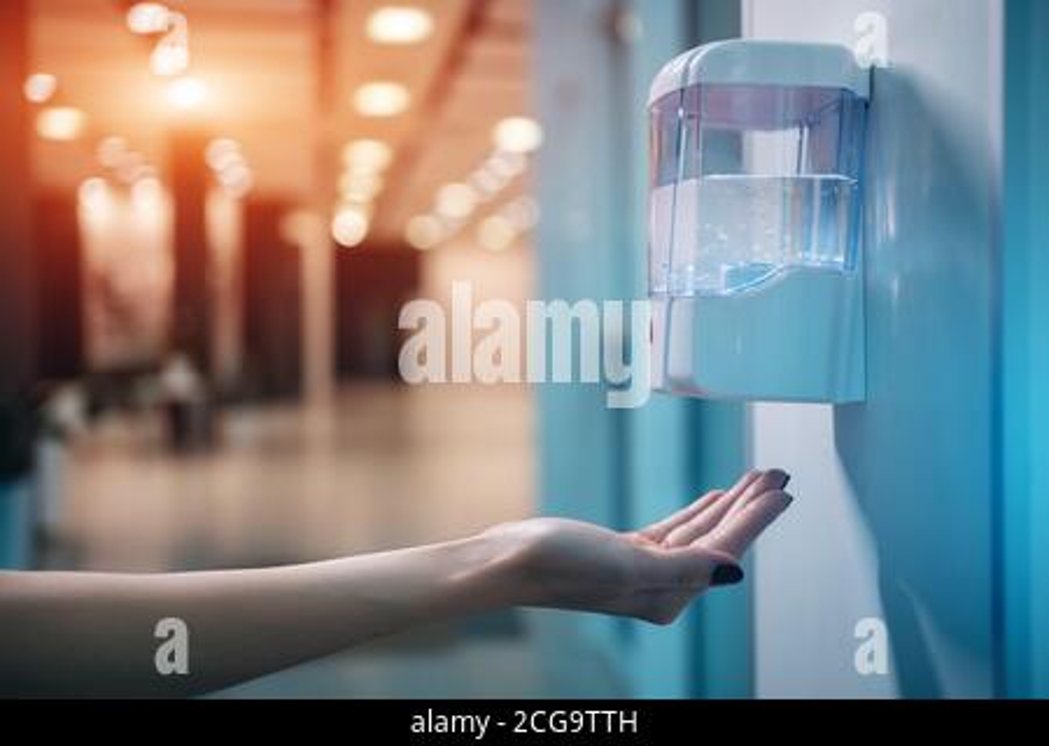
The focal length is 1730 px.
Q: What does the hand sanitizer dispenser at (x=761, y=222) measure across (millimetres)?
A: roughly 130 millimetres
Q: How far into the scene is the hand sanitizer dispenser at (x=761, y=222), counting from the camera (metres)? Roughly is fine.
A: Estimated at 1.10 metres.
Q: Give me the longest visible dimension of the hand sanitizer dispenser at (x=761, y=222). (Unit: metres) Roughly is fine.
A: I'd say 0.23 metres.
